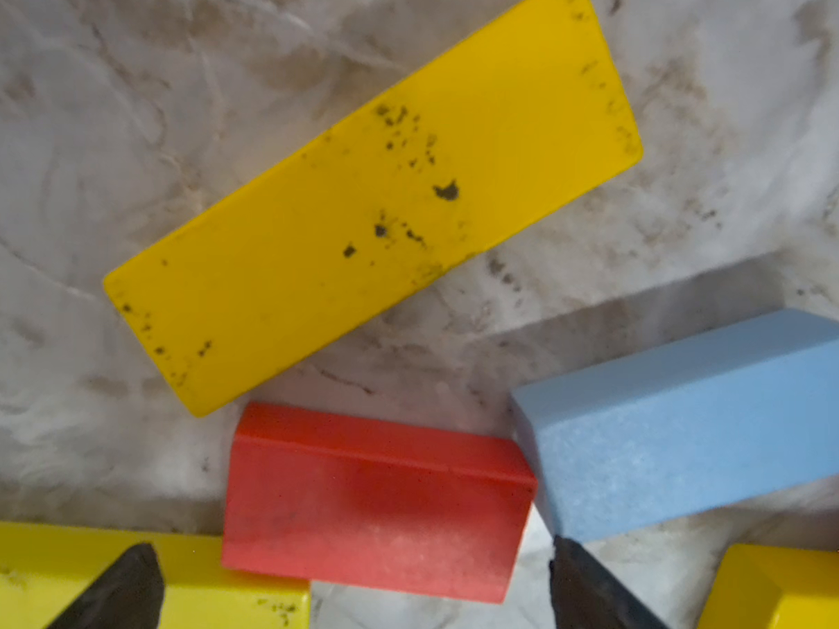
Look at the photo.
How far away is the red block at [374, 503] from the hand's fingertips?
0.5 in

